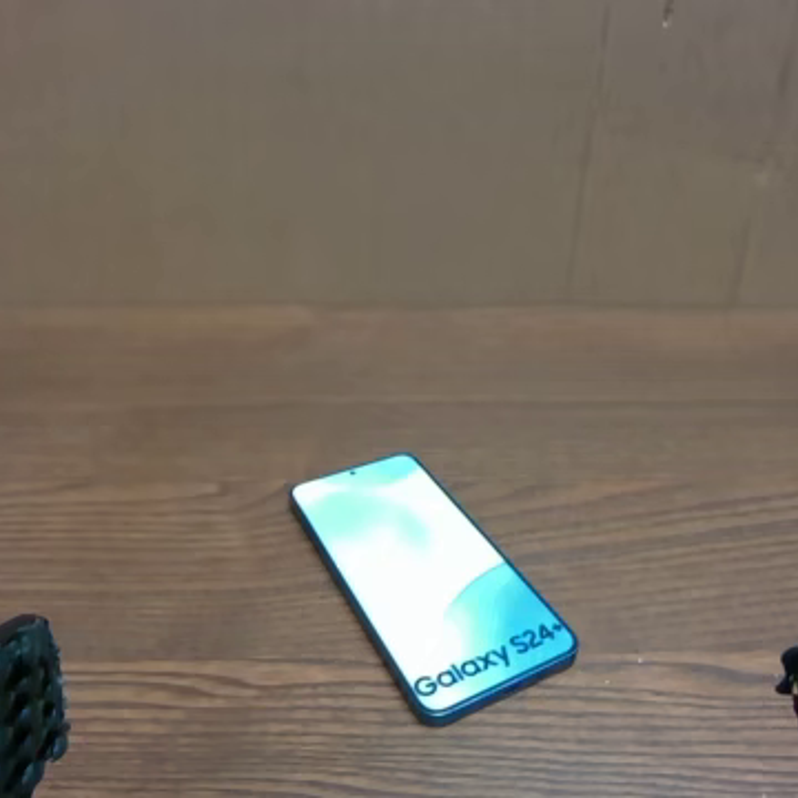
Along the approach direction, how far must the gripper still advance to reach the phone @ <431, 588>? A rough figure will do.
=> Approximately 0.18 m
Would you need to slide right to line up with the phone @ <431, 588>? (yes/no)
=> Yes
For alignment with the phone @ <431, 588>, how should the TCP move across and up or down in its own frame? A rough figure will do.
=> Right: 0.01 m, then down: 0.15 m
